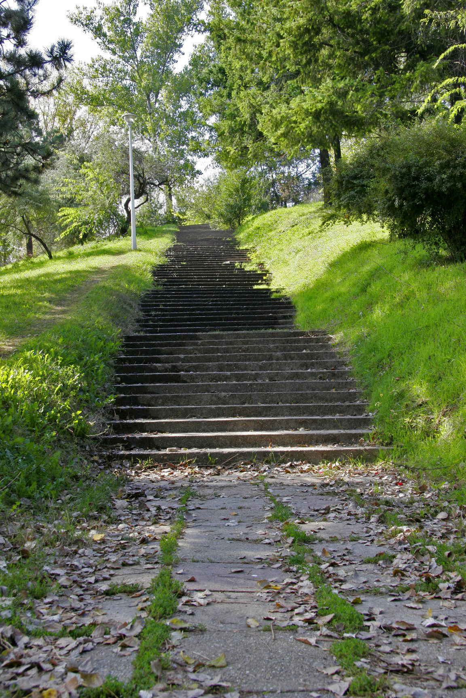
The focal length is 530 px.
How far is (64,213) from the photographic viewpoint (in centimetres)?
2505

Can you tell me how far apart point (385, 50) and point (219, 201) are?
50.9 feet

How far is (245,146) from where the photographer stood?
20.2m

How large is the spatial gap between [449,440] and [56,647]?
4283 mm

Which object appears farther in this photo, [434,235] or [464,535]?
[434,235]

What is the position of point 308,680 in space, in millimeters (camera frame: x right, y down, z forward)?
(328, 1438, 2277)

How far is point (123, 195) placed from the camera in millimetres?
26141

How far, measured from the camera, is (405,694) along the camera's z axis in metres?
2.15

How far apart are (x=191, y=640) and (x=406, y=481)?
11.0 feet

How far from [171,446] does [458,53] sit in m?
11.7

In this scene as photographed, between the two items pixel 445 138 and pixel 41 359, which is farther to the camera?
pixel 445 138

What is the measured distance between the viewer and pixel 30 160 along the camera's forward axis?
10.5m

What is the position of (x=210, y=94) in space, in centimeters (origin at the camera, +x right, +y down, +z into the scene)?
(-130, -1443, 2983)

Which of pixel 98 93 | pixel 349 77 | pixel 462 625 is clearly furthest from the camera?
pixel 98 93

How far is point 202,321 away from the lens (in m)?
11.2

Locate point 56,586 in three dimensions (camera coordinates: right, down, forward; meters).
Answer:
(-1.05, 1.41, 3.12)

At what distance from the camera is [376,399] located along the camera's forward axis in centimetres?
694

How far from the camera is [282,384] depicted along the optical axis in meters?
7.91

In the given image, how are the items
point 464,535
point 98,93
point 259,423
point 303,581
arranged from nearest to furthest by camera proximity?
point 303,581
point 464,535
point 259,423
point 98,93

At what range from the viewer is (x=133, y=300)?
1198cm

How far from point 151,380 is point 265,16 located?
11431 millimetres

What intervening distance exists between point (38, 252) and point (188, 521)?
31.0m
